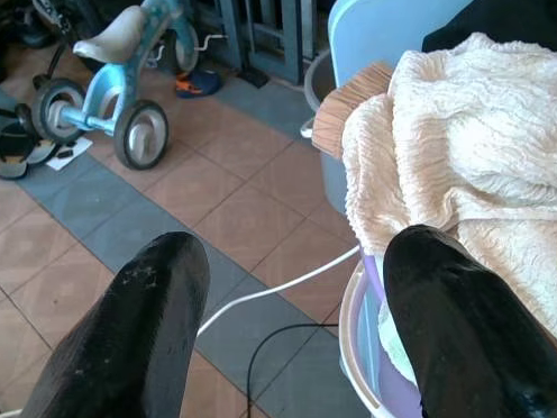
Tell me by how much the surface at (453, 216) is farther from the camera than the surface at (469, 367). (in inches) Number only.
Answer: 6.8
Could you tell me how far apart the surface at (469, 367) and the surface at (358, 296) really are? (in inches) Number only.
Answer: 11.9
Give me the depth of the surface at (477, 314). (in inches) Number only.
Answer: 2.6
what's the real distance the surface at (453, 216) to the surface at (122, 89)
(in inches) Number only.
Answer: 39.1
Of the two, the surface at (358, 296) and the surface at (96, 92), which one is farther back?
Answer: surface at (96, 92)
